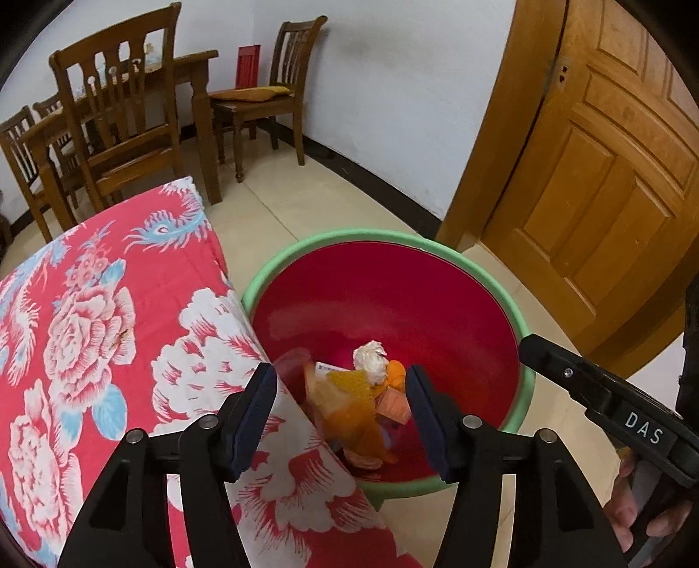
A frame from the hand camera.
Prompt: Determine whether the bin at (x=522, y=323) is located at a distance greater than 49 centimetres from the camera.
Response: no

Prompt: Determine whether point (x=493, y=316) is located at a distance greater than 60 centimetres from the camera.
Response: no

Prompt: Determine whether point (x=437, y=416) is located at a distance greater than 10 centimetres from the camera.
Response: no

